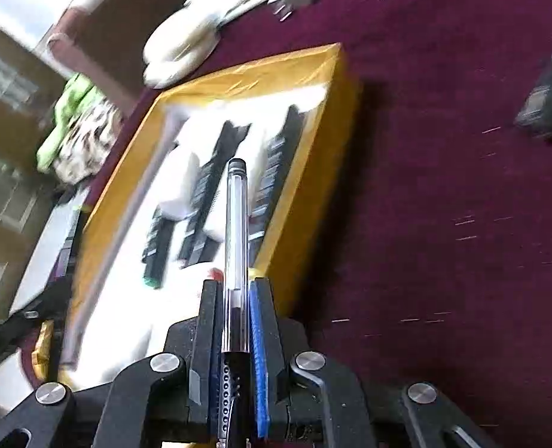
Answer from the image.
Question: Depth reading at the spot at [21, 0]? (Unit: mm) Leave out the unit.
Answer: 1998

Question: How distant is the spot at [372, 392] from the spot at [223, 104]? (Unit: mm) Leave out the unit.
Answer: 318

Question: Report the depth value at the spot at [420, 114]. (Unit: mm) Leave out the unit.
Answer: 223

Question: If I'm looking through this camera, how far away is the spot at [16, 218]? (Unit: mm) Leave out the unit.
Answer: 2425

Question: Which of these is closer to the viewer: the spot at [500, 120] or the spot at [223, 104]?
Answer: spot at [500, 120]

